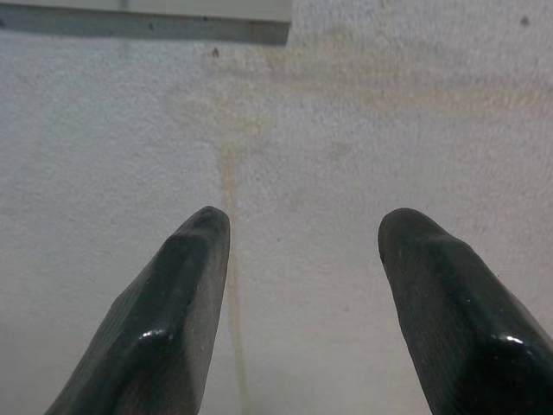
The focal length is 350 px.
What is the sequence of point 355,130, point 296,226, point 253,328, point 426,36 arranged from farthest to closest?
1. point 253,328
2. point 296,226
3. point 355,130
4. point 426,36

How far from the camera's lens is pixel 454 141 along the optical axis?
172mm

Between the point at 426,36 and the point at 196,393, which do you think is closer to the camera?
the point at 196,393

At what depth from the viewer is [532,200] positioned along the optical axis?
0.593ft

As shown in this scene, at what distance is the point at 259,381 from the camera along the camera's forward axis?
28.4cm

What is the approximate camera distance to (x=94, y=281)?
0.817ft

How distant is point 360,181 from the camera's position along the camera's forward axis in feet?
0.616

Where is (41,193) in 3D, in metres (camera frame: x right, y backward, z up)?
(-0.147, -0.217, 0.006)

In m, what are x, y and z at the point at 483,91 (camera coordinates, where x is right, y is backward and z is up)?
(0.095, -0.159, 0.051)

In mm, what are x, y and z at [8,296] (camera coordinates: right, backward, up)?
(-209, -270, -72)

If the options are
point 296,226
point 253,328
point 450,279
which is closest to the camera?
point 450,279

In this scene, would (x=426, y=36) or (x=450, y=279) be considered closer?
(x=450, y=279)

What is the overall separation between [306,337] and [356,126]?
0.516 feet

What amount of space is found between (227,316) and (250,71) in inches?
6.72

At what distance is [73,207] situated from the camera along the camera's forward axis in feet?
0.719

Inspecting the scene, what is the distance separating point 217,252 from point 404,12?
134mm

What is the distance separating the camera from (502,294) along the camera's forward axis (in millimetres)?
61

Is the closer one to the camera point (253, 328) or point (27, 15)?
point (27, 15)

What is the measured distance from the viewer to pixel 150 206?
211 mm

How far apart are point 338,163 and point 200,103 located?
0.255ft

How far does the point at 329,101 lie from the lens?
0.170 m

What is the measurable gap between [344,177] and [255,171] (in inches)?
1.91

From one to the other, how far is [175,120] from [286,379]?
0.709ft
